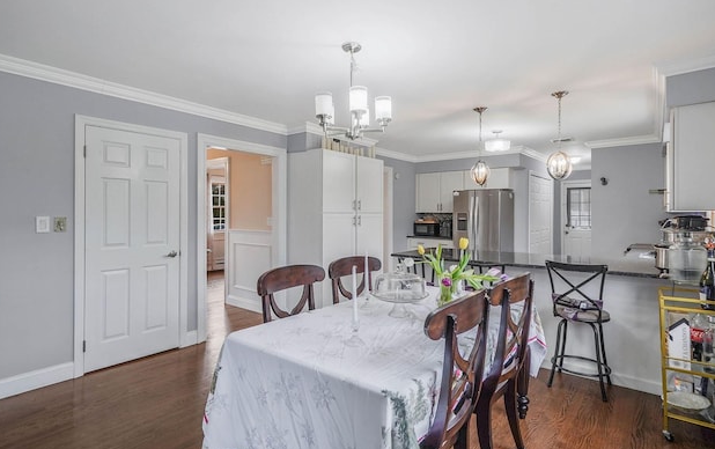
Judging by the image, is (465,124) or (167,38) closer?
(167,38)

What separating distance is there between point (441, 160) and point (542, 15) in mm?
4534

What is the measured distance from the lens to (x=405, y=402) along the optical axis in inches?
45.2

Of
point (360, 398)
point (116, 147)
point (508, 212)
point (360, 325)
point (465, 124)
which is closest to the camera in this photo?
point (360, 398)

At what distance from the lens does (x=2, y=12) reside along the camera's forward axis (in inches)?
81.4

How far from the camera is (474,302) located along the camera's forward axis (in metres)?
1.38

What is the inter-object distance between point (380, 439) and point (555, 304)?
87.5 inches

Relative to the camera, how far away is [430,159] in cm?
670

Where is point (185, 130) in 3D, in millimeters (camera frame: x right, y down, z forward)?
(-1644, -903, 3693)

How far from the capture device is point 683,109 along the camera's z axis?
264cm

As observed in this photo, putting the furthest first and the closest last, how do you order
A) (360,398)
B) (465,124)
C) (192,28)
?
1. (465,124)
2. (192,28)
3. (360,398)

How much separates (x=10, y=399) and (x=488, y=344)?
10.4ft

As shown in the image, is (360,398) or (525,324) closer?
(360,398)

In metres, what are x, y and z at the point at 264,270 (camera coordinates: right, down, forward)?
(-1.19, 0.58, 4.91)

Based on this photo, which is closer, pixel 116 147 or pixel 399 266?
pixel 399 266

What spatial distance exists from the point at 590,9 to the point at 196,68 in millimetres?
2550

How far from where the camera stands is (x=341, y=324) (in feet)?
5.97

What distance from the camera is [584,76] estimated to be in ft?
9.75

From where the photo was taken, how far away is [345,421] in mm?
1219

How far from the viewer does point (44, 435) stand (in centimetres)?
222

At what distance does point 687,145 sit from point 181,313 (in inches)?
169

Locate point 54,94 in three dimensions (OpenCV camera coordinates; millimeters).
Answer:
(-2260, -972, 2888)

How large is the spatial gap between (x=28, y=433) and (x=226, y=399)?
5.33ft
